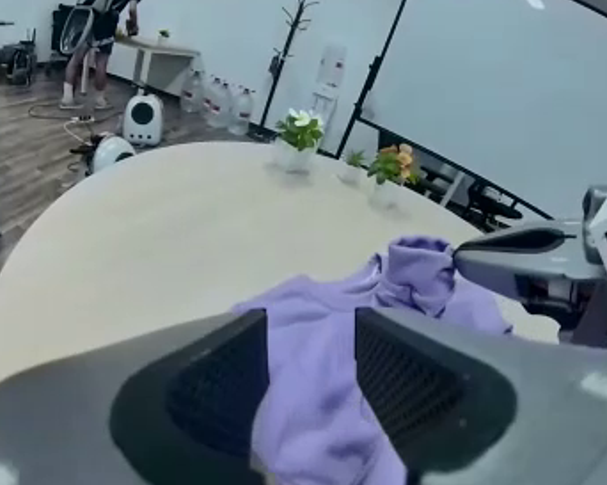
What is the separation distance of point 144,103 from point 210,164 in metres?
1.851

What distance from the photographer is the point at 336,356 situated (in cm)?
23.6

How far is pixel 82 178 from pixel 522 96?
2.003 m

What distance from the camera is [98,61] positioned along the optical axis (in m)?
1.781

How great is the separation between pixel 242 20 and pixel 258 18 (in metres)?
0.201

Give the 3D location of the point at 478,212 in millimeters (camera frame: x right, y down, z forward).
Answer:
(2038, -277, 2805)

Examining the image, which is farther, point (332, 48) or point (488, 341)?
point (332, 48)

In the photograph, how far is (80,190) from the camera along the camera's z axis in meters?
0.305

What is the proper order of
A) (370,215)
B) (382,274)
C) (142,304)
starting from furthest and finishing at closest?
(370,215) > (382,274) > (142,304)

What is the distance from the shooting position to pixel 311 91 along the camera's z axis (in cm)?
269.0

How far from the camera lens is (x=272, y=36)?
2.423 m

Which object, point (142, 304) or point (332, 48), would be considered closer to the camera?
point (142, 304)

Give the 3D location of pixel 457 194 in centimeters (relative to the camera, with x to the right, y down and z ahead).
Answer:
(185.0, -51.4, 293.3)

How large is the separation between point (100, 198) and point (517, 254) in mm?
461

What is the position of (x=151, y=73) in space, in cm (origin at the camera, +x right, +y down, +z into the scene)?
(-210.4, -218.3, 286.7)

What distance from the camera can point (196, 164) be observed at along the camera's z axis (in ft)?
1.575

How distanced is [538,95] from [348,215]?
3.296 feet

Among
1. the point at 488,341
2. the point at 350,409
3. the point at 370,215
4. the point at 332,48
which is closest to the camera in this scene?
the point at 488,341

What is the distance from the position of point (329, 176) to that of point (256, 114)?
2.699m

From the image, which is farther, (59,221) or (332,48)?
(332,48)

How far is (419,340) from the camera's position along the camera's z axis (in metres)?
0.077

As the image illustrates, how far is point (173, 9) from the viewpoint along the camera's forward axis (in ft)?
7.727

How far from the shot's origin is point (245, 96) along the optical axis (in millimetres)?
2705
